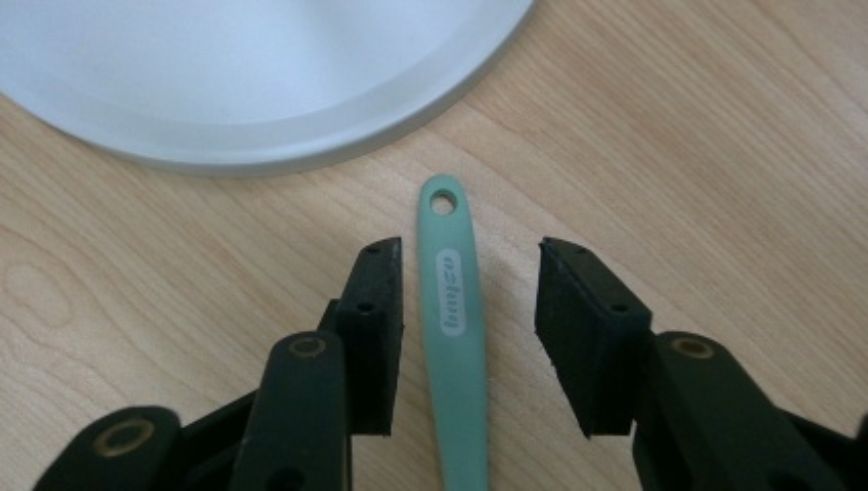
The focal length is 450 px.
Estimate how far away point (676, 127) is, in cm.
14.2
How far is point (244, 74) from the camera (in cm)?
13.1
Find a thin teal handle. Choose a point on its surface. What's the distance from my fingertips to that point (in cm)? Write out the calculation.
Where the fingertips would meet: pixel (468, 271), depth ≈ 11.2 cm
Thin teal handle: pixel (453, 322), depth ≈ 13.0 cm
Ahead = object depth - fingertip depth = 13.0 - 11.2 = 1.8 cm
Right of the fingertips ≈ -0.3 cm
Down from the fingertips ≈ 1.6 cm
Straight-line distance = √(ahead² + right² + down²) = √(1.8² + (-0.3)² + 1.6²) = 2.4 cm
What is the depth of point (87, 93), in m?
0.129
